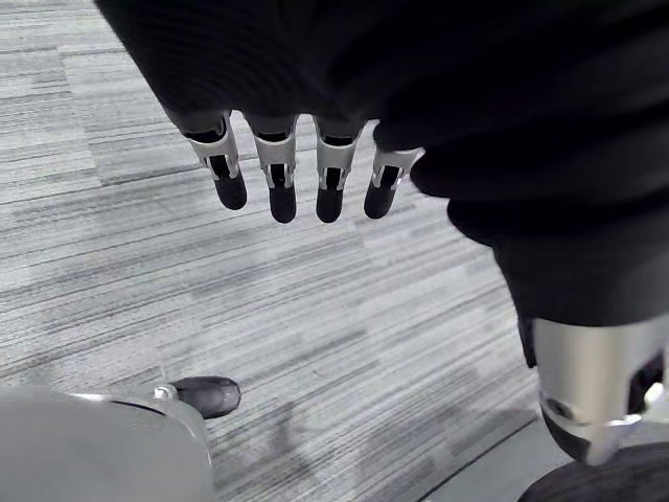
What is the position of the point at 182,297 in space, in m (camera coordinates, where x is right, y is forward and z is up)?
(-0.282, 0.557, -0.061)

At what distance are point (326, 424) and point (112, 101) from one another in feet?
2.402

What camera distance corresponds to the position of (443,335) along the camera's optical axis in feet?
2.322

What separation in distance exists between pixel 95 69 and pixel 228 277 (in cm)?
48.6

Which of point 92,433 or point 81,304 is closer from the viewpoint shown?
point 92,433

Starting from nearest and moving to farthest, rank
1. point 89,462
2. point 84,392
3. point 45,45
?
point 89,462
point 84,392
point 45,45

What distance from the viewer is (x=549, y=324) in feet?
0.267

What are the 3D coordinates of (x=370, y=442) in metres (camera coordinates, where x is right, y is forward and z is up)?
(0.054, 0.591, -0.338)

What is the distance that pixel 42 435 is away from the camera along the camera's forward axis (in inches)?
7.15

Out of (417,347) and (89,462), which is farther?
(417,347)

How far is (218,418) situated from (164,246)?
315 millimetres

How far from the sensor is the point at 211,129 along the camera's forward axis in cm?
10.2

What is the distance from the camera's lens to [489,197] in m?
0.063

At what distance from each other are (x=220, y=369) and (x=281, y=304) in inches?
6.03

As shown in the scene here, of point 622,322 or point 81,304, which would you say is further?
point 81,304

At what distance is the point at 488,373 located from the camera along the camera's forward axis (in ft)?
2.355

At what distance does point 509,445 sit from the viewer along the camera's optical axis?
0.635m

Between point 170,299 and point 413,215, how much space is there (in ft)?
1.825

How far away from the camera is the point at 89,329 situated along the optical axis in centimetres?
50.0

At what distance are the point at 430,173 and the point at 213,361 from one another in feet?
1.856

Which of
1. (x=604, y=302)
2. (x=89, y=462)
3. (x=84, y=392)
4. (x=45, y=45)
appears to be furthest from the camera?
(x=45, y=45)

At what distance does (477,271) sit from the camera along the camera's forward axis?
2.595 feet

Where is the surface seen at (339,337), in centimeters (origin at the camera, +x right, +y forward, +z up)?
(-0.6, 62.8, -14.9)
